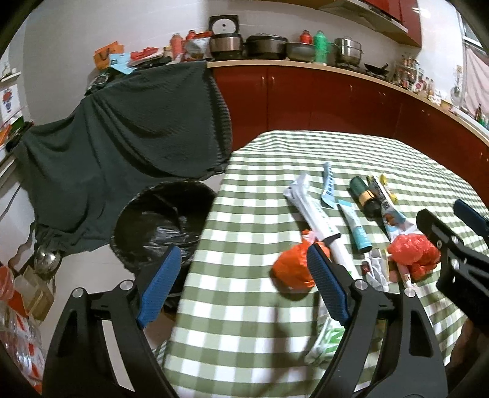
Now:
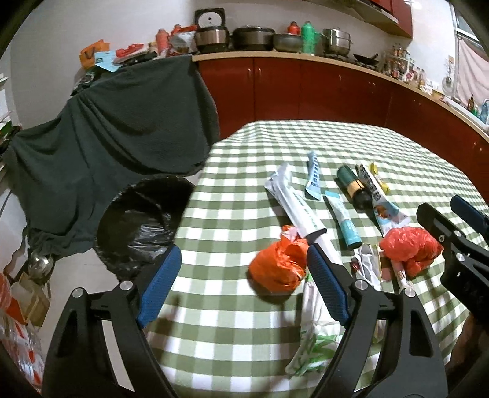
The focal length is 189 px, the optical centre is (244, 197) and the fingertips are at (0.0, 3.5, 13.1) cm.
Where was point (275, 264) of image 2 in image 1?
[298, 263]
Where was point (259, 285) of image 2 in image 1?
[282, 283]
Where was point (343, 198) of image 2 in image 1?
[355, 206]
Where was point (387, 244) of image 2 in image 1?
[394, 248]
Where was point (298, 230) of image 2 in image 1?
[316, 234]
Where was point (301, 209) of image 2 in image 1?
[318, 216]
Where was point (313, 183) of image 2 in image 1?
[328, 192]
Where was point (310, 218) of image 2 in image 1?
[327, 224]
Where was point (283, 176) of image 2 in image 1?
[302, 185]
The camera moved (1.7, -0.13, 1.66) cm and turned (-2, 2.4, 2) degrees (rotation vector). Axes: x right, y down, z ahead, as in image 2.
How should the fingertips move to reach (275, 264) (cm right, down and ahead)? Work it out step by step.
Same point in image 1: (298, 263)
Lens distortion: too large to triangulate
Depth: about 12.4 cm
Right of the camera: about 2.1 cm
Down from the camera: about 4.6 cm
From the fingertips = (right, down, depth) - fingertips = (2.1, 4.6, 12.4) - (0.0, 3.5, 13.1) = (2.1, 1.1, -0.7) cm
If I closed now, would that point be between the fingertips? maybe
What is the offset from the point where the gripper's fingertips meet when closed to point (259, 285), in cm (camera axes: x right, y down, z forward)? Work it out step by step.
Same point in image 1: (282, 283)
Lens distortion: too large to triangulate
Depth: about 14.7 cm
Right of the camera: about 1.2 cm
Down from the camera: about 7.4 cm
From the fingertips = (right, down, depth) - fingertips = (1.2, 7.4, 14.7) - (0.0, 3.5, 13.1) = (1.2, 3.9, 1.6) cm
If I closed now, would that point be between the fingertips? no
